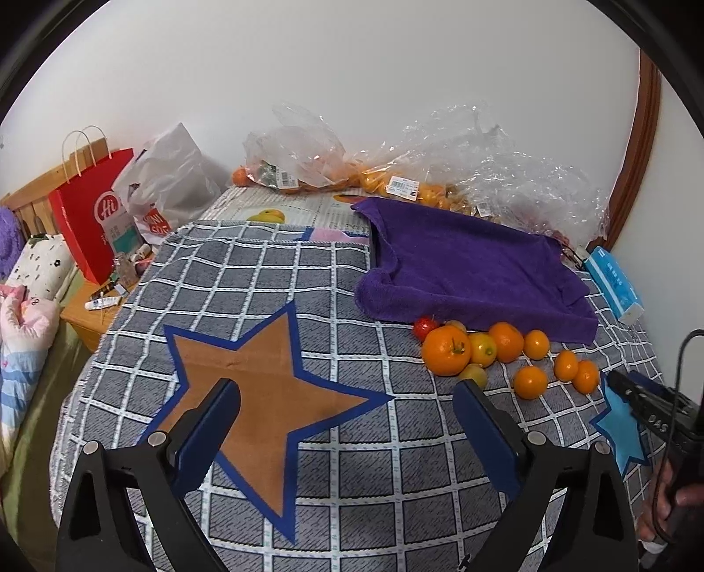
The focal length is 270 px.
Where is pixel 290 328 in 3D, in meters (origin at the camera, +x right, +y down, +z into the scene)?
(-0.049, 0.019, 0.228)

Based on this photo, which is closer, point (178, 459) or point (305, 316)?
point (178, 459)

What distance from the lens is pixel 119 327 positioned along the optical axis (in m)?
0.20

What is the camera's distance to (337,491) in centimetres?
14.4

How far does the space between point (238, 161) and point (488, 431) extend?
0.64 meters

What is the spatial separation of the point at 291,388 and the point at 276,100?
1.748 ft

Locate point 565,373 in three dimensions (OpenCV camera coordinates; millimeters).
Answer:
(234, 72, 215)

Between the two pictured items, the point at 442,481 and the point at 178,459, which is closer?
the point at 178,459

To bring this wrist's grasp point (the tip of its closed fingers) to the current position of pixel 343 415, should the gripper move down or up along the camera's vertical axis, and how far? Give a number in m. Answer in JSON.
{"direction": "down", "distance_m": 0.043}

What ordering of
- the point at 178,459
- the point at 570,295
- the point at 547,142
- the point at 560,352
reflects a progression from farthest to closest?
the point at 547,142 > the point at 570,295 > the point at 560,352 > the point at 178,459

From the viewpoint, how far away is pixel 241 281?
27.0 centimetres

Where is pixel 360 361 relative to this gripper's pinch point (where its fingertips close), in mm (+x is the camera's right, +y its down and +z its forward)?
(11, 10, 87)

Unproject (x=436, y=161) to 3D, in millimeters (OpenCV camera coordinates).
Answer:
(164, -267, 431)

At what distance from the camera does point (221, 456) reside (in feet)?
0.48

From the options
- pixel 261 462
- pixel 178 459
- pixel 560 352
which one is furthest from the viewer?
pixel 560 352

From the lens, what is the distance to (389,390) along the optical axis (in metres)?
0.20

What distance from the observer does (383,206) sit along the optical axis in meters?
0.37

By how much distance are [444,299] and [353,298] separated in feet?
0.29

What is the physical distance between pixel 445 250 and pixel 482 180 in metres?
0.21

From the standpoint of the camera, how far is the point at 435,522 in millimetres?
131

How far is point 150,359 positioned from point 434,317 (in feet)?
0.84

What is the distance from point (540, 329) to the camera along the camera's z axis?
0.25m

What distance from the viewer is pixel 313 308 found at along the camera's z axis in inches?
9.71

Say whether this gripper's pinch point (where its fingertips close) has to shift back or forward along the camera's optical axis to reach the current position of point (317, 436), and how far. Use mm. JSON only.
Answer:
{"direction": "forward", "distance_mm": 37}

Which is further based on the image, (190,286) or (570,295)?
(570,295)

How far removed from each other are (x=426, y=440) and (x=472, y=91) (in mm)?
591

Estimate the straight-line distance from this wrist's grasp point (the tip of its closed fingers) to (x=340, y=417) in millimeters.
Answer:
67
